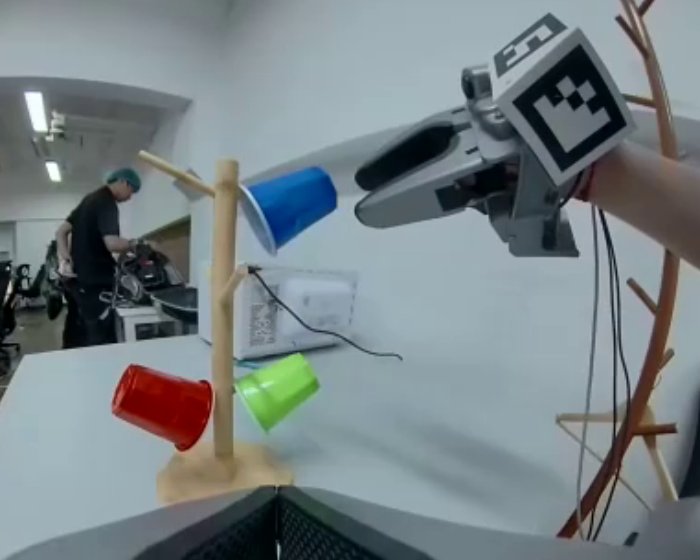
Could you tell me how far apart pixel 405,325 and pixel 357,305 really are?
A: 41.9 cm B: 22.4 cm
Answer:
B
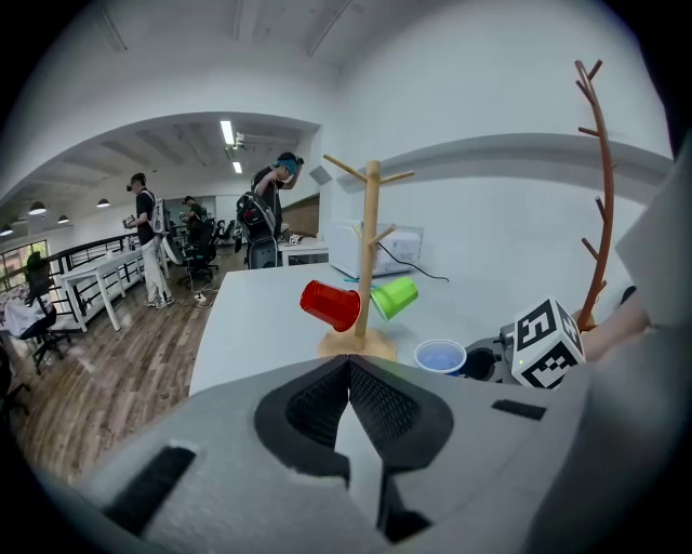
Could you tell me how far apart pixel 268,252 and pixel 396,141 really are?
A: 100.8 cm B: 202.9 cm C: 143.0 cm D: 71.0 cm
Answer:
C
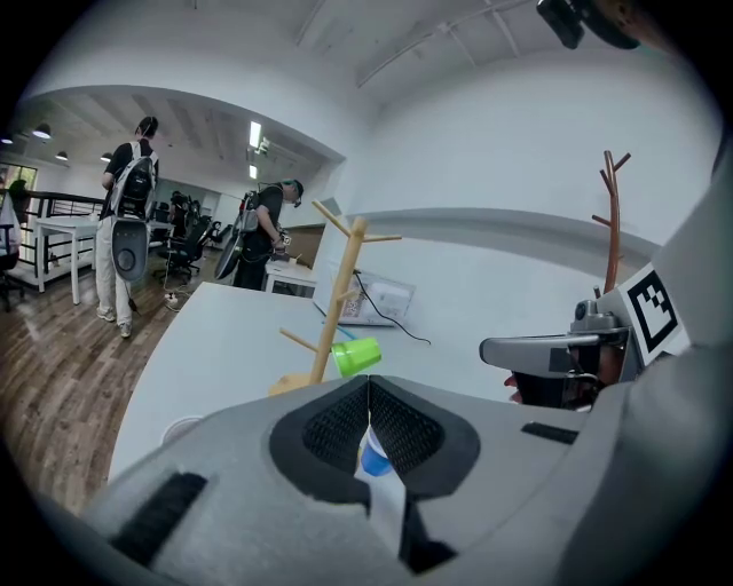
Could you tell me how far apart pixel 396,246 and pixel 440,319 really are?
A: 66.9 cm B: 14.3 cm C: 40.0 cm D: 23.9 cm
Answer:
A
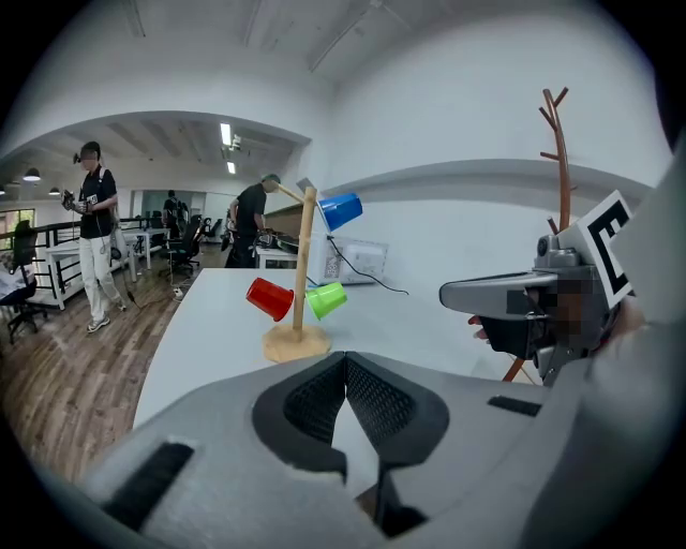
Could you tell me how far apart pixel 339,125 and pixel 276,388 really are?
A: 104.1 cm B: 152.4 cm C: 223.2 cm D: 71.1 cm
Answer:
C
